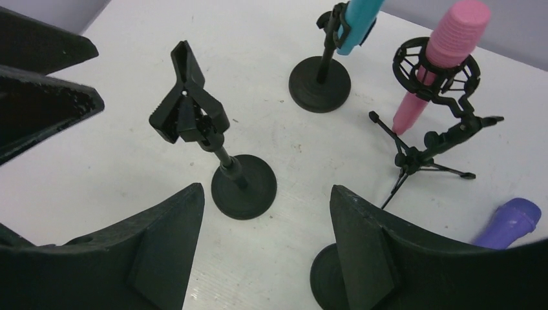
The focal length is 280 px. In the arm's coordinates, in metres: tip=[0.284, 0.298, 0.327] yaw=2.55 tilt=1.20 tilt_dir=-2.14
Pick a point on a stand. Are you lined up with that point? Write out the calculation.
Stand: at (189, 117)
Spot straight below the gripper: (279, 229)
Offset right in the image ≈ -0.056 m
Offset up in the image ≈ 0.055 m
Image right, in the arm's axes = (cos(yaw), sin(yaw)) = (cos(2.55), sin(2.55)) = (-0.830, 0.558)
Image up, in the arm's axes = (-sin(yaw), cos(yaw)) = (-0.558, -0.830)
Move = offset right · image right + offset up · image up = -0.056 · (-0.830, 0.558) + 0.055 · (-0.558, -0.830) = (0.016, -0.077) m
Target = tip + move = (0.284, 0.298) + (0.016, -0.077) = (0.300, 0.221) m
Distance to move = √(0.016² + (-0.077)²) = 0.079 m
Lined up (within 0.02 m)? 0.079 ≥ 0.02, so no
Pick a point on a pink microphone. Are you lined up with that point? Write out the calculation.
Pink microphone: at (455, 35)
Spot straight below the gripper: (279, 229)
Offset right in the image ≈ 0.182 m
Offset up in the image ≈ 0.170 m
Image right, in the arm's axes = (cos(yaw), sin(yaw)) = (cos(2.55), sin(2.55)) = (-0.830, 0.558)
Image up, in the arm's axes = (-sin(yaw), cos(yaw)) = (-0.558, -0.830)
Move = offset right · image right + offset up · image up = 0.182 · (-0.830, 0.558) + 0.170 · (-0.558, -0.830) = (-0.246, -0.040) m
Target = tip + move = (0.284, 0.298) + (-0.246, -0.040) = (0.038, 0.258) m
Distance to move = √((-0.246)² + (-0.040)²) = 0.249 m
Lined up (within 0.02 m)? 0.249 ≥ 0.02, so no
